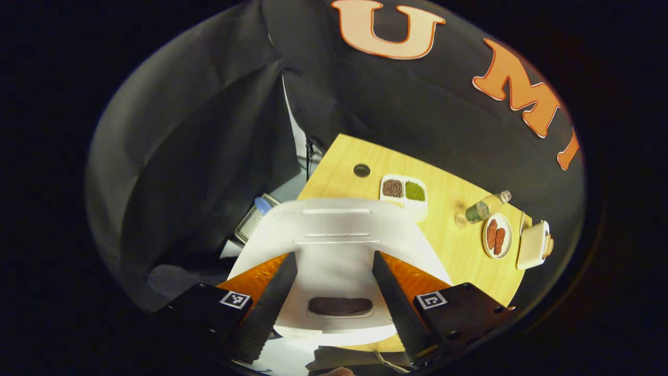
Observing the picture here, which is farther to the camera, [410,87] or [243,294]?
[410,87]

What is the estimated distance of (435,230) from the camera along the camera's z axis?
436mm

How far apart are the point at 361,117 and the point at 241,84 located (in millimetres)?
502

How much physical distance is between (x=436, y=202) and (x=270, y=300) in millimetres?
562

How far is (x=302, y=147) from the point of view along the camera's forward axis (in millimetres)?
1048

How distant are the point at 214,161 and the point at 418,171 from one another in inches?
29.68

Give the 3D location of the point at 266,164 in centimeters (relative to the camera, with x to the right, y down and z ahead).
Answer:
(-36.5, -15.7, 83.0)

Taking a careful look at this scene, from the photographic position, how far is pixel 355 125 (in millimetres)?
699

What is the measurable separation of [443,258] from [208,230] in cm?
94.7

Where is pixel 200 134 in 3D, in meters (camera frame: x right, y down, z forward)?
(-0.424, -0.197, 0.369)

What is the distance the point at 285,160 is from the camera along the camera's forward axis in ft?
3.305

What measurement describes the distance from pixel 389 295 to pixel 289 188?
1.228 m

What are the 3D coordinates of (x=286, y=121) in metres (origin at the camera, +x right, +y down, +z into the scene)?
(-0.251, -0.406, 0.783)

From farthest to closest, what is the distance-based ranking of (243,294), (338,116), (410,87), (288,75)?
(338,116) > (288,75) > (410,87) > (243,294)

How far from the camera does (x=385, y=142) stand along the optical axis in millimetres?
696

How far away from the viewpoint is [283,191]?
4.047 feet

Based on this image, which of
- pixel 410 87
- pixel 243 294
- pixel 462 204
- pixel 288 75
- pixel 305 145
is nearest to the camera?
pixel 243 294

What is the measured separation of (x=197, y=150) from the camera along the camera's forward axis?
0.385m

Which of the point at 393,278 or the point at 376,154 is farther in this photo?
the point at 376,154

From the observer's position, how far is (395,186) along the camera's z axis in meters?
0.509

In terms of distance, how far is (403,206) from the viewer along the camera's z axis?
468mm

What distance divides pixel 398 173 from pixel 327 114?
0.455m

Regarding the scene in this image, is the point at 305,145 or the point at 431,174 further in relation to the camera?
the point at 305,145
